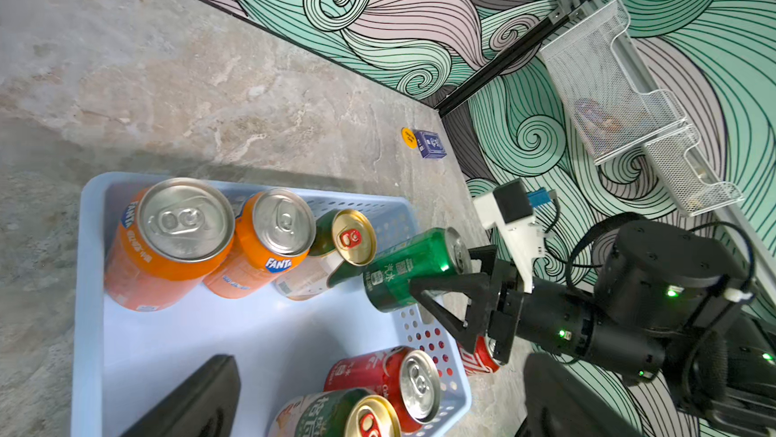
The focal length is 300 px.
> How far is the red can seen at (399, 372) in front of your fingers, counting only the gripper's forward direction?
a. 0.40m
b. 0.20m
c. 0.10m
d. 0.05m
c
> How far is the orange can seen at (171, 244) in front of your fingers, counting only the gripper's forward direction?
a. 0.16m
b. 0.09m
b
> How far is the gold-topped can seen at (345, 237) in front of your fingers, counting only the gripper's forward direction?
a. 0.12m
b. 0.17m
b
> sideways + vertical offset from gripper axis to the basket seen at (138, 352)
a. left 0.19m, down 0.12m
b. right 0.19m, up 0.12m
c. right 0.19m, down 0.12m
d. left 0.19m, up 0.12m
a
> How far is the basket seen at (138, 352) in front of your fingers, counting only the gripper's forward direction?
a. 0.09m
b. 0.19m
a
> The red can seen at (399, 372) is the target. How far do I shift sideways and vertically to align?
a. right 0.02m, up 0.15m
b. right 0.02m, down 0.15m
b
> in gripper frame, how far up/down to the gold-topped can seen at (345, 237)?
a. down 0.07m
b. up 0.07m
a
